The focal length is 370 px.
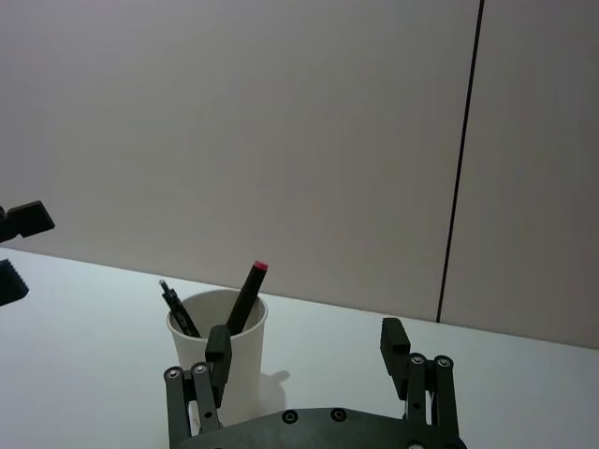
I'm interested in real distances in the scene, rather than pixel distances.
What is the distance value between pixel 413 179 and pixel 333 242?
142mm

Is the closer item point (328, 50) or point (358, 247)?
point (328, 50)

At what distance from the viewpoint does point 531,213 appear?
0.430 metres

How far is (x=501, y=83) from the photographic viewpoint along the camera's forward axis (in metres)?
0.398

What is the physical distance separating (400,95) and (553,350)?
0.368m

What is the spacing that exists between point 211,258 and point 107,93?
30.2 centimetres

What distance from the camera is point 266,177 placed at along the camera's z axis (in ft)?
1.740

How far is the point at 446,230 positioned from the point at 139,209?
48.2cm

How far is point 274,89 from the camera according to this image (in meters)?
0.484

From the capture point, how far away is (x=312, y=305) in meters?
0.560

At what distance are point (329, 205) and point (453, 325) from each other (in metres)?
0.239

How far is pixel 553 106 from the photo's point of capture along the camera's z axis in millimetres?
388

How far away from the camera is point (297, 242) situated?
0.549m

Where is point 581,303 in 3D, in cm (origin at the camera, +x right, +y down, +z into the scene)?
(34.6, 9.6, 44.4)

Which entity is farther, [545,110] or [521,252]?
[521,252]

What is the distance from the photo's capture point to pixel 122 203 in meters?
0.627

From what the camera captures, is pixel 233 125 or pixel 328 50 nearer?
pixel 328 50

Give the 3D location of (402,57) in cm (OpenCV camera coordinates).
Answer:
(12.2, -19.3, 42.3)

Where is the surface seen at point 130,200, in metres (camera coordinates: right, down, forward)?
(-0.281, -0.041, 0.620)

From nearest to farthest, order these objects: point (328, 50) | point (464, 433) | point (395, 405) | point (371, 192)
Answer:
point (464, 433), point (395, 405), point (328, 50), point (371, 192)

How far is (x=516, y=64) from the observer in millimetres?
387

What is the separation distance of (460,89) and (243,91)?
0.272m

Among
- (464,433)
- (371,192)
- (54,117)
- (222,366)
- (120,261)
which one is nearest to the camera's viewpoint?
(222,366)
